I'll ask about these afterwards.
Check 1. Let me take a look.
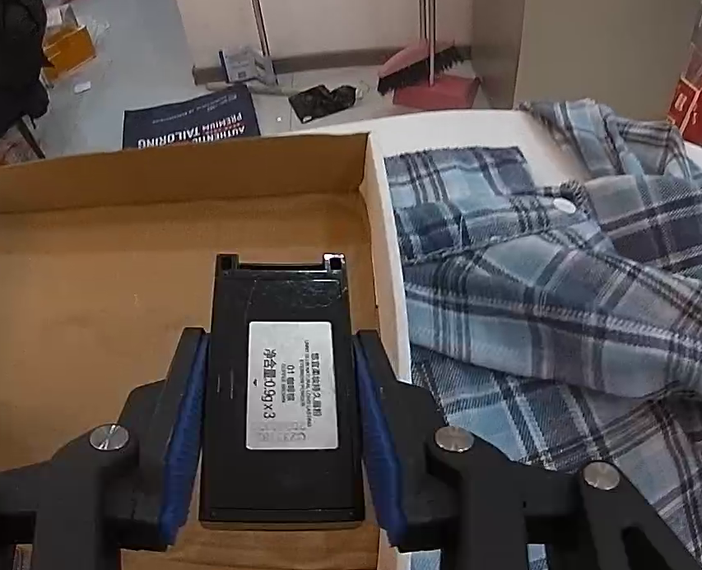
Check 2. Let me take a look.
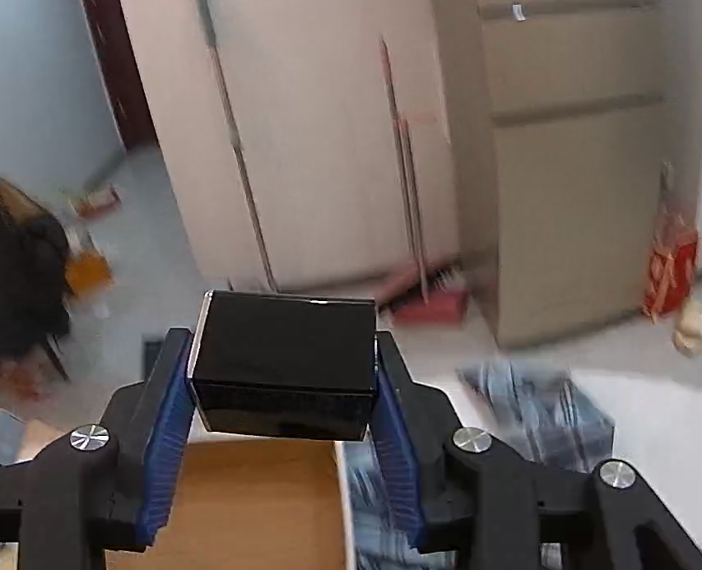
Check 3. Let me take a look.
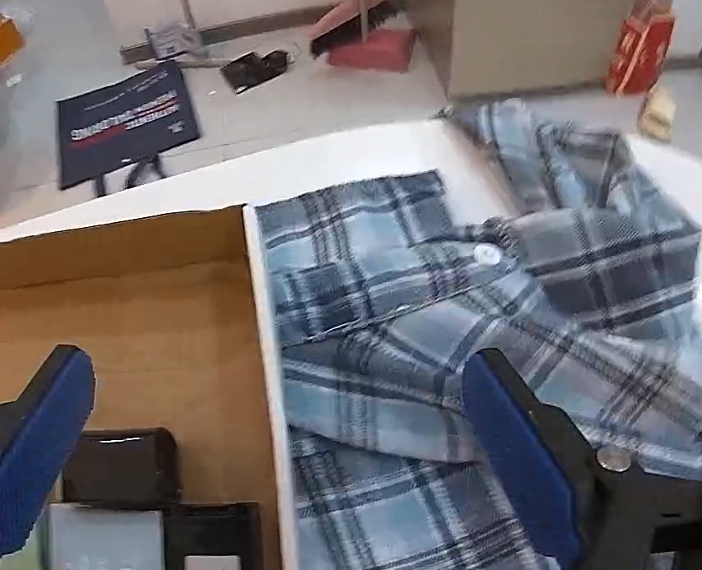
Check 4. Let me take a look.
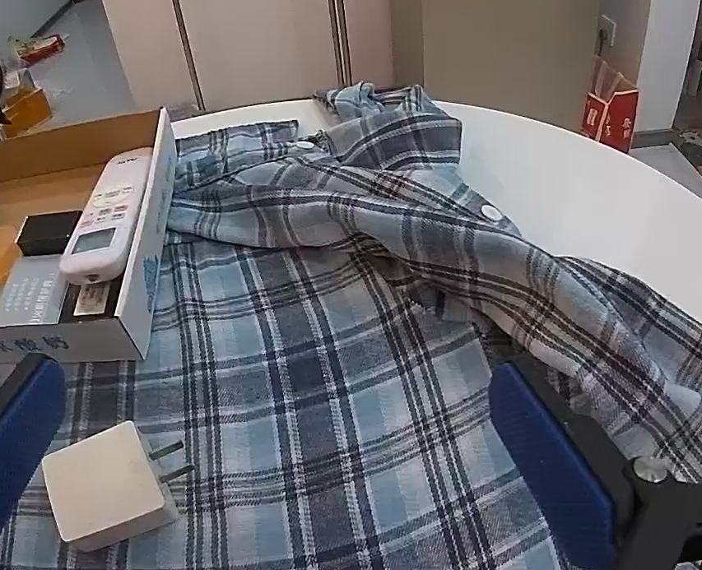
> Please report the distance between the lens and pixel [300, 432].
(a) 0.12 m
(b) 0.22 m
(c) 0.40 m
(b) 0.22 m
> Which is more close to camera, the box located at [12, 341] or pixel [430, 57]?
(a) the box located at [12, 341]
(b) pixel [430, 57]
(a) the box located at [12, 341]
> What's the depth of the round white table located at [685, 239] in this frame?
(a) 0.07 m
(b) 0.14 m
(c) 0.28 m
(c) 0.28 m
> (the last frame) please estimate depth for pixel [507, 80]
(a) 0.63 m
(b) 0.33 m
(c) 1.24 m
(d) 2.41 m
(c) 1.24 m
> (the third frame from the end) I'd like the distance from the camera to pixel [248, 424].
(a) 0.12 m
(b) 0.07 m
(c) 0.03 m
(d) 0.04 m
(a) 0.12 m
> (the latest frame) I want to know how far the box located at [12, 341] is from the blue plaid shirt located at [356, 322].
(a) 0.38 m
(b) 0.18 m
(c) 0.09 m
(b) 0.18 m
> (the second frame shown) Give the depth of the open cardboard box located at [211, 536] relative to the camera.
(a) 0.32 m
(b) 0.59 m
(a) 0.32 m
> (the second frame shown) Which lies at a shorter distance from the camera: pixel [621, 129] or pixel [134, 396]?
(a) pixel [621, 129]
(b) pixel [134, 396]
(b) pixel [134, 396]
